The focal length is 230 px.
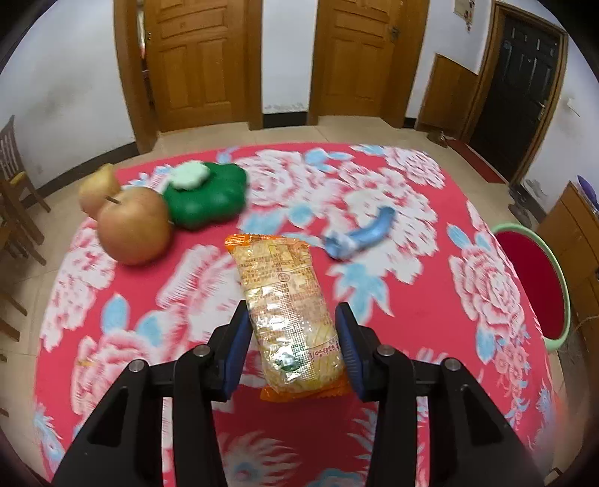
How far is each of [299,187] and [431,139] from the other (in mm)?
2233

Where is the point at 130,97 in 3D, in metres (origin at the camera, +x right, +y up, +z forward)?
(-1.138, 1.028, 1.002)

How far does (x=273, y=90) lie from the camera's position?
1.36 m

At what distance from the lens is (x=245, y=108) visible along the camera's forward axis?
156.1 cm

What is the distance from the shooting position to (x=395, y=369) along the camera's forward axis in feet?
0.21

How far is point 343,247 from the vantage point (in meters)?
0.18

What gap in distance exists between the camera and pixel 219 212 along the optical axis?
203 millimetres

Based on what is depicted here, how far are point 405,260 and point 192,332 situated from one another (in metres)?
0.19

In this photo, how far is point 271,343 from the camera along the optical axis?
9.7 cm

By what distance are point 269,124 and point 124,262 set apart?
170.2cm

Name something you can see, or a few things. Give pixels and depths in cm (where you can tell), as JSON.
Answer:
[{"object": "green flower-shaped box", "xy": [204, 196], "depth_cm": 19.9}, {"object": "red flowered tablecloth", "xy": [412, 311], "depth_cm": 16.3}, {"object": "crumpled blue wrapper", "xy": [361, 234], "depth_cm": 19.6}, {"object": "apple", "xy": [133, 224], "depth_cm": 14.1}, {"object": "pear", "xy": [94, 187]}]

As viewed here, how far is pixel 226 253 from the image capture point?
190mm

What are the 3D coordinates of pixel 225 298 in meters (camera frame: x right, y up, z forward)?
(-0.054, -0.038, 0.165)

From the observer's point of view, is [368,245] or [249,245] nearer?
[249,245]

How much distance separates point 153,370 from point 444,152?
2.33m

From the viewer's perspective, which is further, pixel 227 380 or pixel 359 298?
pixel 359 298

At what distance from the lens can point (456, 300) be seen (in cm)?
16.9

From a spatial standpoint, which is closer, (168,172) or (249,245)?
(249,245)
